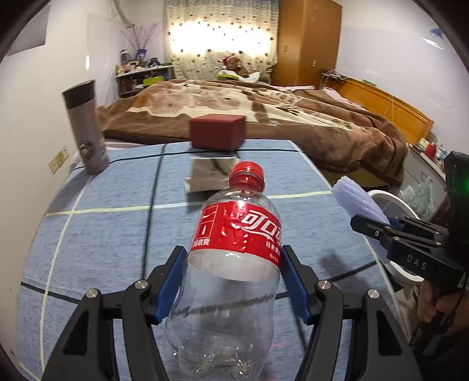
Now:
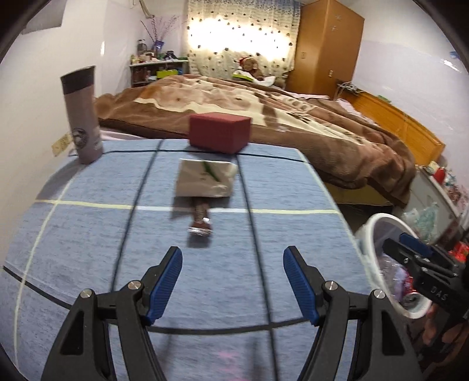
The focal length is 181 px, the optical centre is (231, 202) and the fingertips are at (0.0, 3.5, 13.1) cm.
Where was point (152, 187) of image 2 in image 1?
[165, 187]
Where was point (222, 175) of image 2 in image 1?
[229, 169]
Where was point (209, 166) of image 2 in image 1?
[217, 162]
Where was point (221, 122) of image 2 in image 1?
[220, 123]
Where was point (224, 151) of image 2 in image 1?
[225, 149]
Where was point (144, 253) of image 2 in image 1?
[169, 245]
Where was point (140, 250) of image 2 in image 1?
[164, 242]
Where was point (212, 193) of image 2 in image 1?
[222, 186]
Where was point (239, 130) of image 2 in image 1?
[237, 129]
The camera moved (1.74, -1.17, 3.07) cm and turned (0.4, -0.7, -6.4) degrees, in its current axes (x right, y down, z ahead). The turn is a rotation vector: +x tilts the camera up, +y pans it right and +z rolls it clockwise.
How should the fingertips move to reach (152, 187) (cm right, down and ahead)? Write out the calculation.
In image 1: (165, 187)
Lens distortion: too large to triangulate
Depth: about 25.7 cm
Right of the camera: about -12.1 cm
Down from the camera: about -2.3 cm
Offset = (right, down, depth) - fingertips = (-12.1, -2.3, 25.7) - (0.0, 3.5, 13.1) = (-12.1, -5.8, 12.6) cm
Between the fingers? no
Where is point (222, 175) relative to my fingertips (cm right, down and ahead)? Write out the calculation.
In image 1: (229, 169)
Lens distortion: small
With the camera's turn undone = (229, 169) rotated by (-0.4, 0.7, 6.4) degrees = (235, 170)
Disparity in x = 235 - 222 = 13 px
Pixels from centre = 235 - 231 = 4 px
Depth = (focal length * move right - pixels from centre * move ahead) / disparity = (181 * 1.74 - 4 * 3.07) / 13 = (314.94 - 12.28) / 13 = 302.66 / 13 = 23.3 cm
Right of the camera = (x - centre x) * depth / focal length = (222 - 231) * 23.3 / 181 = -1.2 cm
Down from the camera = (y - centre y) * depth / focal length = (175 - 202) * 23.3 / 181 = -3.5 cm
Offset = (right, down, depth) - fingertips = (-1.2, -3.5, 23.3) - (0.0, 3.5, 13.1) = (-1.2, -7.0, 10.2) cm
Between the fingers? no
